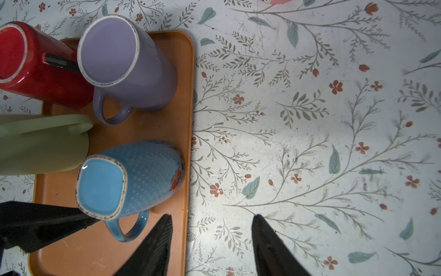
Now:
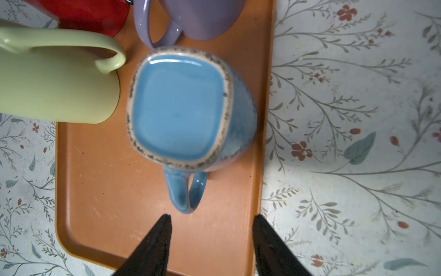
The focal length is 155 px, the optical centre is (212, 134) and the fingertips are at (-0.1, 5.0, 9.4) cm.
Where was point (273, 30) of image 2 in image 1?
[194, 108]
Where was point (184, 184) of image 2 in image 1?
[115, 224]
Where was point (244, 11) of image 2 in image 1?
[176, 93]
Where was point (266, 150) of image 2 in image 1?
[193, 190]
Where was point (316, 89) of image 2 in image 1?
[223, 147]
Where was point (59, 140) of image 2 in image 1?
[37, 185]
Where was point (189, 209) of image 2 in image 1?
[127, 239]
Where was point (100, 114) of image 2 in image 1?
[73, 163]
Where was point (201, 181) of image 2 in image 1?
[144, 216]
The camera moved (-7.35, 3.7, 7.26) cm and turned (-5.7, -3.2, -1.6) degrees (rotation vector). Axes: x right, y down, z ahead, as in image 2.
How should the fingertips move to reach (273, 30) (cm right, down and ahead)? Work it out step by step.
In image 1: (194, 108)
Lens distortion: small
Corrected for the turn = (194, 108) rotated by (5.7, 3.2, 1.6) degrees = (203, 92)
Parallax in x = 203 - 273 = -70 px
Pixels from centre = 203 - 212 = -9 px
Depth = (focal length * move right - pixels from centre * move ahead) / parallax = (155 * (-7.35) - (-9) * 7.26) / (-70) = (-1139.25 - (-65.34)) / (-70) = -1073.91 / (-70) = 15.3 cm
Right of the camera ≈ 6.0 cm
Down from the camera ≈ -9.7 cm
From the fingertips = (right, down, depth) - fingertips = (6.0, -9.7, 15.3) - (-0.1, 5.0, 9.4) = (6.1, -14.7, 5.9) cm
If I closed now, would that point be between the fingertips? no
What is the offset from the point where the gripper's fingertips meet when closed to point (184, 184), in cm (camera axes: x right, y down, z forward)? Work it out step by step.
In image 1: (115, 224)
Lens distortion: small
Corrected for the turn = (115, 224) rotated by (5.7, 3.2, 1.6) degrees = (129, 200)
Parallax in x = 129 - 184 = -55 px
Pixels from centre = 129 - 212 = -83 px
Depth = (focal length * move right - pixels from centre * move ahead) / parallax = (155 * (-7.35) - (-83) * 7.26) / (-55) = (-1139.25 - (-602.58)) / (-55) = -536.67 / (-55) = 9.8 cm
Right of the camera ≈ -1.8 cm
Down from the camera ≈ 3.0 cm
From the fingertips = (right, down, depth) - fingertips = (-1.8, 3.0, 9.8) - (-0.1, 5.0, 9.4) = (-1.7, -2.0, 0.4) cm
If I closed now, would that point be between the fingertips? maybe
